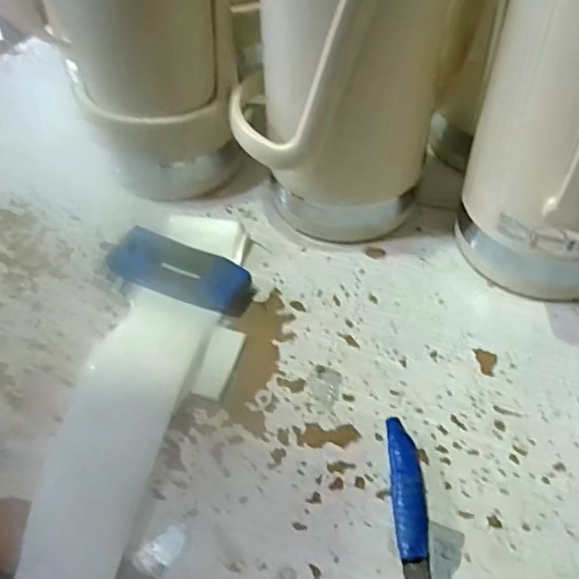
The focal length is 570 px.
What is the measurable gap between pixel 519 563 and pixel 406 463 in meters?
0.091

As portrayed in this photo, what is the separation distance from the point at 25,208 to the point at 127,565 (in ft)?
1.341

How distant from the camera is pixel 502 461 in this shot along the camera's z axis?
0.426m

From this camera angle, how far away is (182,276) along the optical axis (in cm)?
53.4

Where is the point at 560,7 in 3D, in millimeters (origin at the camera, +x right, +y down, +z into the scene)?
(171, -178, 349)

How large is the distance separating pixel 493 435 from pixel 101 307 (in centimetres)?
35.7

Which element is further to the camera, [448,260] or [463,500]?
[448,260]

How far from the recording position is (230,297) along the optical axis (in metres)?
0.499

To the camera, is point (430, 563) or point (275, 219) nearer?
point (430, 563)

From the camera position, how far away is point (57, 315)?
1.718 ft

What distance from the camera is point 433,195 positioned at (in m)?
0.614

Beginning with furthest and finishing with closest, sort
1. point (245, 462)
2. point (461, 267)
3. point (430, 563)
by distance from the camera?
point (461, 267)
point (245, 462)
point (430, 563)

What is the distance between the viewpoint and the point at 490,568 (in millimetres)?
380

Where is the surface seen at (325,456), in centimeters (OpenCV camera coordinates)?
(2.6, 12.4, 43.1)

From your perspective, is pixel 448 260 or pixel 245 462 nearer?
pixel 245 462

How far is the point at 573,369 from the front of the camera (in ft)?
1.551

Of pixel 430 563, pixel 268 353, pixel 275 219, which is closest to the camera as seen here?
pixel 430 563

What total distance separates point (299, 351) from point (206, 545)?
0.553 feet

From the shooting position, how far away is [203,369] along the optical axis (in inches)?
18.54

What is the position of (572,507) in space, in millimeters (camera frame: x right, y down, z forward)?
(193, 149, 402)

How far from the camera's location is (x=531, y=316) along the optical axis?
0.508 m

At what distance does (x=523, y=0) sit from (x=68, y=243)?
46.6 centimetres

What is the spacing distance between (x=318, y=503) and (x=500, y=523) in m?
0.124
